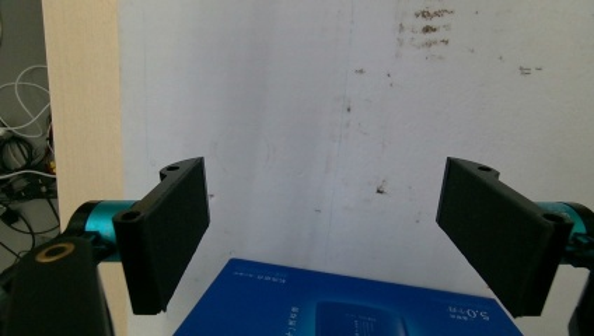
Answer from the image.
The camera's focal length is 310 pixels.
Seen from the camera, the sheet at (x=294, y=105) lies at a depth of 26.1 cm.
Along the depth axis, point (x=0, y=95) lies beyond point (x=566, y=35) by 82.8 cm.
Measured in 3D, the distance from the blue box at (x=350, y=308) to the sheet at (x=294, y=105) is 17.1 cm.
Of point (x=335, y=303) and point (x=208, y=157), the more remote from the camera is point (x=208, y=157).
